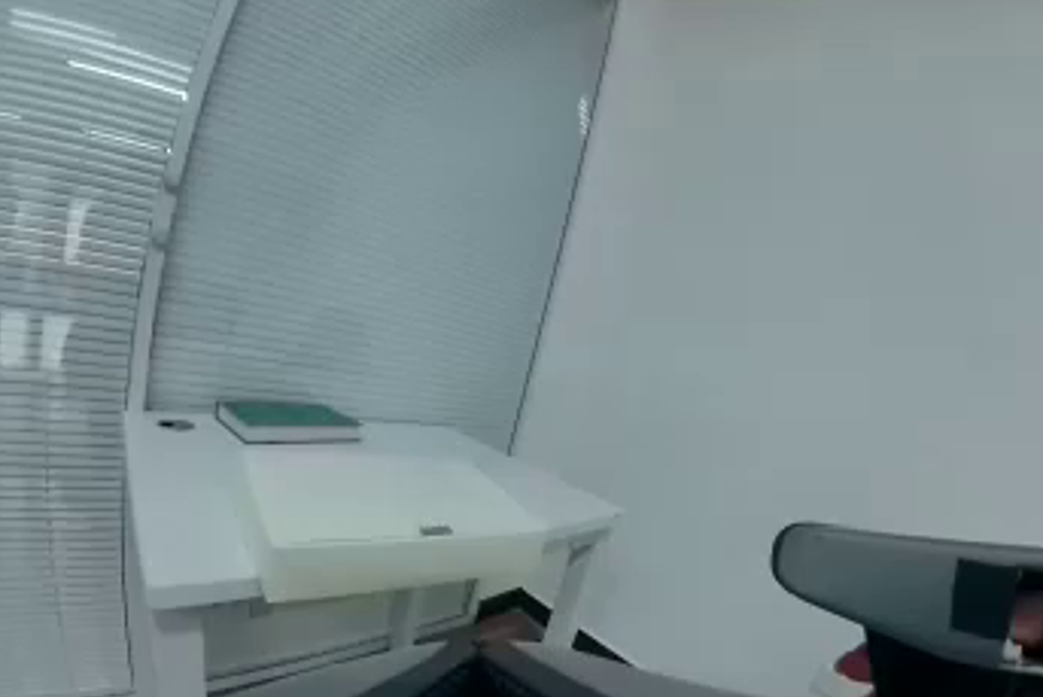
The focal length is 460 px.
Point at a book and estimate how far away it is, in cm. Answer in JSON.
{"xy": [247, 418], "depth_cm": 80.5}
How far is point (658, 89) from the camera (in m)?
1.203
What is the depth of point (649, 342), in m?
1.266
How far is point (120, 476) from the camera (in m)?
0.787
